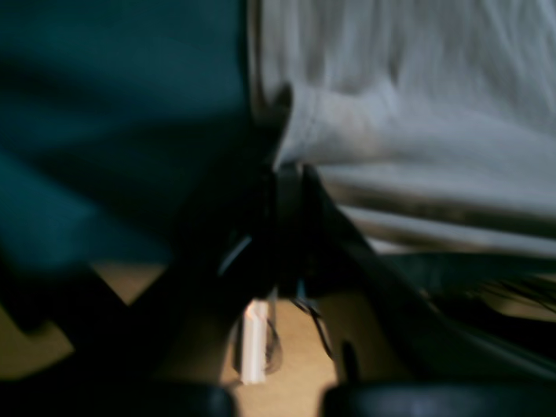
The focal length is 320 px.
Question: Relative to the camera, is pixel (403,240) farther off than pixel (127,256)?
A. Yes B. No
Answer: A. Yes

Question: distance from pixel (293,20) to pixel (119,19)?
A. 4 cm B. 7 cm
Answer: B. 7 cm

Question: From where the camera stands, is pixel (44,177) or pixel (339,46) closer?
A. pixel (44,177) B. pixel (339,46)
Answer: A. pixel (44,177)

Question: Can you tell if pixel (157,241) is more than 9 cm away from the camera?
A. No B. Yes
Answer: B. Yes

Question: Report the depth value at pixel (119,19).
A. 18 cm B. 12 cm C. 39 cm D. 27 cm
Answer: B. 12 cm

